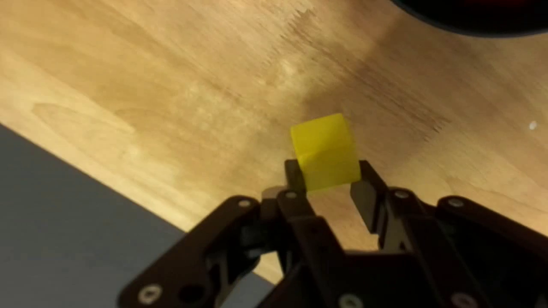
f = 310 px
**Question:** What's the distance to the spot at pixel (162, 261) from the camera position?
**Answer:** I'd estimate 8.9 cm.

**Question:** Need the closer of the spot at pixel (94, 209) and the spot at pixel (146, 112) to the camera.
**Answer:** The spot at pixel (146, 112) is the nearer one.

**Question:** Find the distance between the spot at pixel (396, 173) and the camera.
**Answer:** Depth: 25.2 cm.

**Question:** Range to the spot at pixel (81, 159)?
**Answer:** Maybe 28.3 cm.

**Question:** Depth estimate for the spot at pixel (237, 179), please.
**Answer:** About 27.2 cm from the camera.

**Question:** Depth to the spot at pixel (271, 259), please.
**Answer:** Looks like 30.7 cm.

**Question:** What is the distance between the spot at pixel (146, 112) and the spot at pixel (271, 259), measured point to point?
**Answer:** It comes to 17.7 cm.

